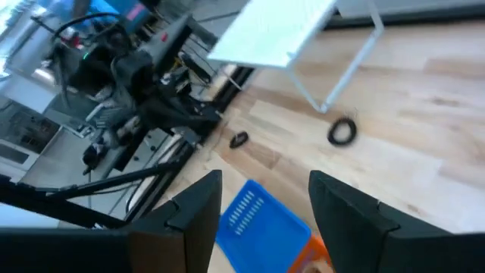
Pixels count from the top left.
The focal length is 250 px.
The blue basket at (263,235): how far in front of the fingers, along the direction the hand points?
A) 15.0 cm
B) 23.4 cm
B) 23.4 cm
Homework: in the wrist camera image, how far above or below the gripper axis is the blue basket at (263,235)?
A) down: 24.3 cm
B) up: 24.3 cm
A) down: 24.3 cm
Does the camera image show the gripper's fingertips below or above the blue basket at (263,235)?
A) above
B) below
A) above
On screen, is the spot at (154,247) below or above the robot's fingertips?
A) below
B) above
A) below
